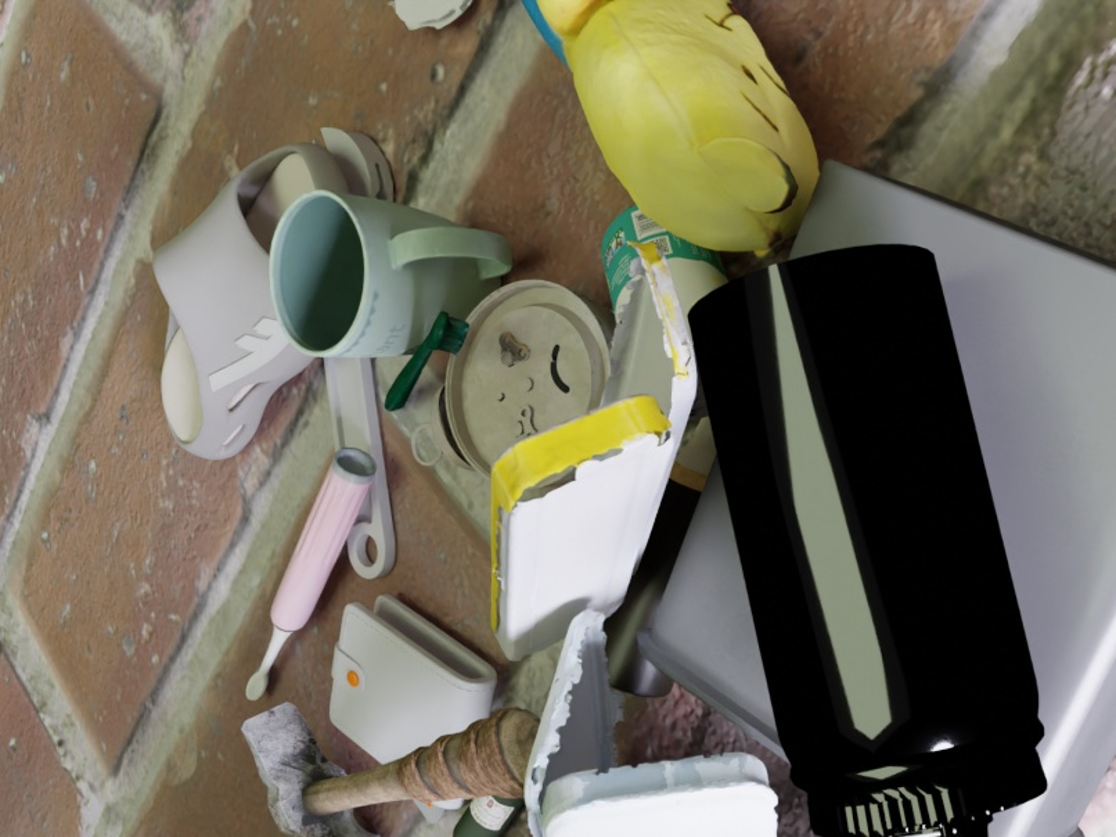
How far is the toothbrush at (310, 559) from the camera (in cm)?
80.8
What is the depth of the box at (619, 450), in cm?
50.5
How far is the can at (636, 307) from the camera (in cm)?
58.2
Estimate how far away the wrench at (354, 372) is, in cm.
77.7
